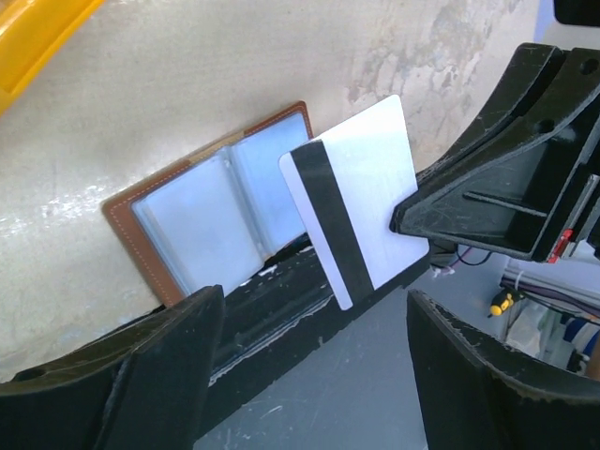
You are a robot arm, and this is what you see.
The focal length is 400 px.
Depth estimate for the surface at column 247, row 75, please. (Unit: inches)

Approximately 10.8 inches.

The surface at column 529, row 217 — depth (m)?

The camera is 0.192 metres from the surface at column 529, row 217.

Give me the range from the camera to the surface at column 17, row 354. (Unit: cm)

The camera is 22.4 centimetres from the surface at column 17, row 354.

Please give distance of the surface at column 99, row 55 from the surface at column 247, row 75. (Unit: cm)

The distance is about 9.2 centimetres.

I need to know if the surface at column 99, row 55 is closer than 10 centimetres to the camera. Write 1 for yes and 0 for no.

0

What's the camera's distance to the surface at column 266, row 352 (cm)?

Roughly 34.8 centimetres.

